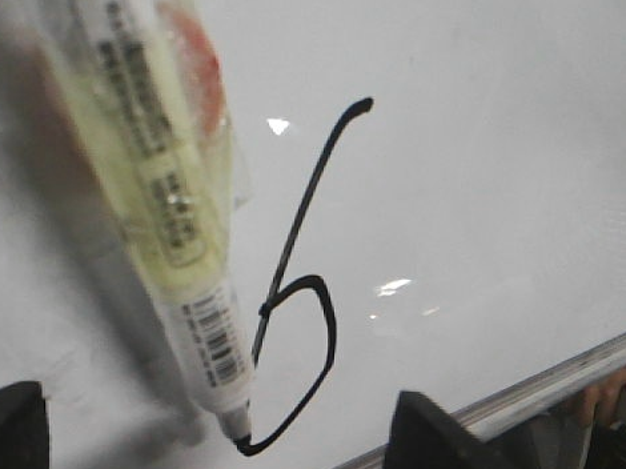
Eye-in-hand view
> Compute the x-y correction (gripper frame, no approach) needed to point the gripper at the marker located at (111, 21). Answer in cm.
left: 1.7; up: 6.8
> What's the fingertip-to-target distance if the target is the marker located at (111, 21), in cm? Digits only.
7.4
